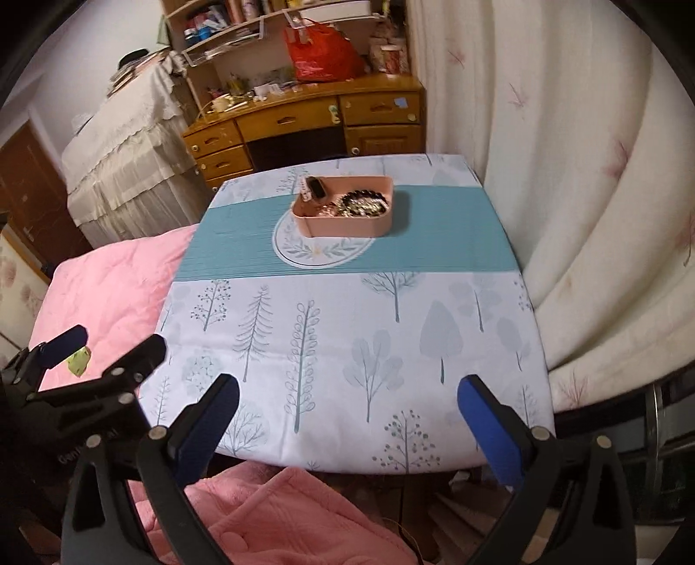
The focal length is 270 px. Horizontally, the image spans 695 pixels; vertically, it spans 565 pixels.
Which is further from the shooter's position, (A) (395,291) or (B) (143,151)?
(B) (143,151)

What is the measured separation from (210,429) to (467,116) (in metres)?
0.815

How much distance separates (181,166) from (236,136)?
40.8 cm

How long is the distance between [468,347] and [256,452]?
0.312 meters

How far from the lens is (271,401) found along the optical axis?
326 millimetres

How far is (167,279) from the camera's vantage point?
67.4cm

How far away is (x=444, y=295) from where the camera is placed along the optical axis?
37.0cm

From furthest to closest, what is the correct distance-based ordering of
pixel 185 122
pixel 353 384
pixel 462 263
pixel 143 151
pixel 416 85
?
pixel 185 122, pixel 143 151, pixel 416 85, pixel 462 263, pixel 353 384

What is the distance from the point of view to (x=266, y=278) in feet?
1.437

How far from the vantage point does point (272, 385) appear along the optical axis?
1.110ft

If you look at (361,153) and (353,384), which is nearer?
(353,384)

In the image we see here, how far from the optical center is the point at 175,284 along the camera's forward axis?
474mm

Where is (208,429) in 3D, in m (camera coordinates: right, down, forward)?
(-0.051, 0.048, 0.079)

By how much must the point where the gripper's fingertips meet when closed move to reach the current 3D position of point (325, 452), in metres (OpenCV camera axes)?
(-0.028, 0.149, 0.153)

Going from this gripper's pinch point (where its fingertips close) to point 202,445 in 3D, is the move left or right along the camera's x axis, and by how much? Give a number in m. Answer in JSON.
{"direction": "left", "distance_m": 0.052}

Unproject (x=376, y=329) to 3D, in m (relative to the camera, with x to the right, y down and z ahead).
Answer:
(0.038, 0.041, 0.358)

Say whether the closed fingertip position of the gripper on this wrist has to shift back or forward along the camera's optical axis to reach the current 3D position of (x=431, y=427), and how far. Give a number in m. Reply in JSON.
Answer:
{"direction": "forward", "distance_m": 0.151}

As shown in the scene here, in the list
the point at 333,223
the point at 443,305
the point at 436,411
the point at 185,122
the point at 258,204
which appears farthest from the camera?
the point at 185,122

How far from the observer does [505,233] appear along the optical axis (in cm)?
41.5

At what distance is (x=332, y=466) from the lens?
27.3 centimetres

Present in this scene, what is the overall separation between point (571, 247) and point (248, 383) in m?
0.465

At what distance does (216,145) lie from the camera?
1.058 meters

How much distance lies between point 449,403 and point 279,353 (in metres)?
0.237

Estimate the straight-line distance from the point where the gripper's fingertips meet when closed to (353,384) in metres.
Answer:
0.208

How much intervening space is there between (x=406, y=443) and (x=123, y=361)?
291mm

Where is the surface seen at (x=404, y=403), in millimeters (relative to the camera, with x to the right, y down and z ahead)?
(69, 127, 302)

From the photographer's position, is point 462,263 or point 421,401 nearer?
point 421,401
